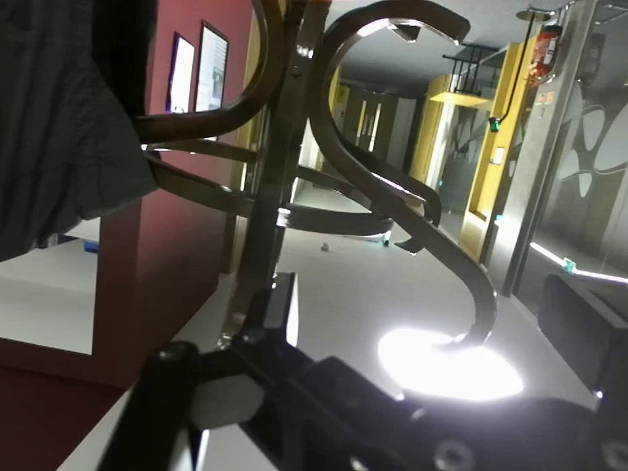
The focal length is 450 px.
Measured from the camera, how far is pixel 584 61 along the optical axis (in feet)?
12.919

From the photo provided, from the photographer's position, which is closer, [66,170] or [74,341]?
[66,170]

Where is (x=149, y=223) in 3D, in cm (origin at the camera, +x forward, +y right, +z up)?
(196.0, -70.7, 5.2)

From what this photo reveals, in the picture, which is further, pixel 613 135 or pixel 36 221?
pixel 613 135

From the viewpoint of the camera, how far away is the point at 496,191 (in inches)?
210.50

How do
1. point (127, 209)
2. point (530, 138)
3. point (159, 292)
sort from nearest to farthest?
point (127, 209)
point (159, 292)
point (530, 138)

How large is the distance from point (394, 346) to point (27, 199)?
1.744 metres

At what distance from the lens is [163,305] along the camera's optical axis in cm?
231.4

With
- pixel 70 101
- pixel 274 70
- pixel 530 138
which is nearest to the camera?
pixel 70 101

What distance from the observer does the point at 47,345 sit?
2010 mm

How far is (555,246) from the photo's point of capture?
150.53 inches

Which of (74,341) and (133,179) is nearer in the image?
(133,179)

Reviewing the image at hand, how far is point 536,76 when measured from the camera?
4.349 meters

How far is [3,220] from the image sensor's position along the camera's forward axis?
0.319m

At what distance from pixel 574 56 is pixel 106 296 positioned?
425.6cm

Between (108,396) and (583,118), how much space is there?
4.006 meters

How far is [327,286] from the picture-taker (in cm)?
382.5

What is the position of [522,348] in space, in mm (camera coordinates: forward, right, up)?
(3332, 1581, -861)

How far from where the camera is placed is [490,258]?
5.067 m

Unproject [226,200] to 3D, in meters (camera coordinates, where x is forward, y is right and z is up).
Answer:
(0.336, -0.065, 0.026)

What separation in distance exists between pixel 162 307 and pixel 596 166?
328.5cm

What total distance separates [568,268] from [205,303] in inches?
111.86

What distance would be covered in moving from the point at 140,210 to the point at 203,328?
1104 millimetres
